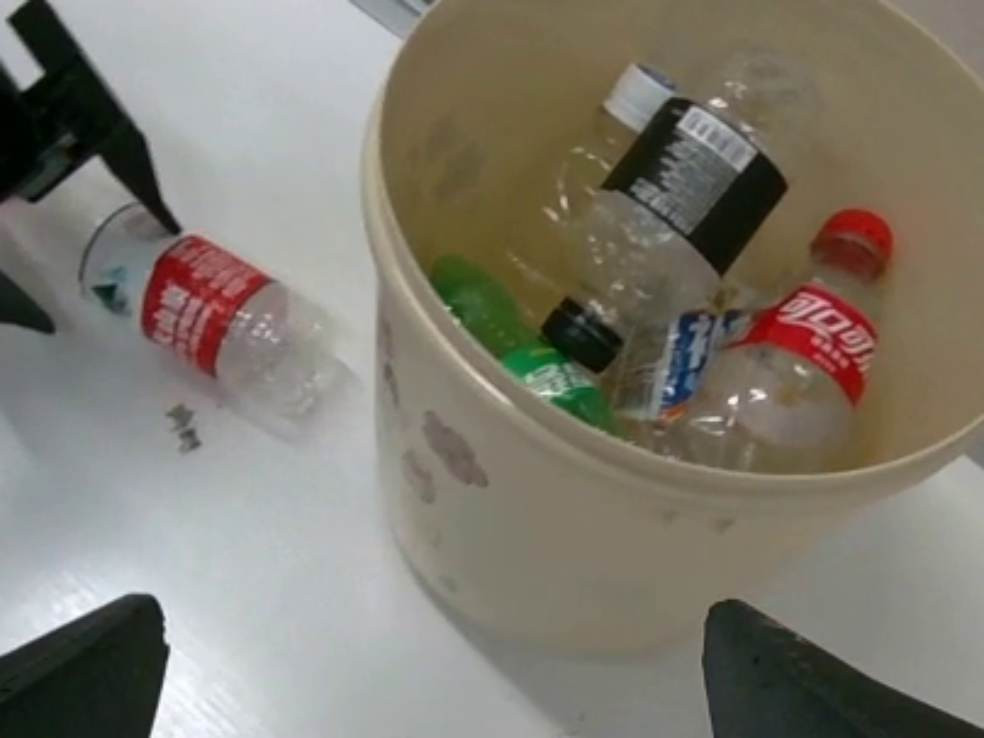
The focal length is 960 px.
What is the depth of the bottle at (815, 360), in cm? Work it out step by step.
Real size ≈ 4.8 cm
Endpoints: (753, 322), (863, 390)
Apparent size = √((863 - 753)² + (390 - 322)²) = 129 px
Distance from the camera = focal length × real size / apparent size = 960 × 4.8 / 129 = 35.7 cm
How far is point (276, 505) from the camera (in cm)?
50.7
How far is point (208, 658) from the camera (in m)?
0.469
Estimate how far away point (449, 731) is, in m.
0.468
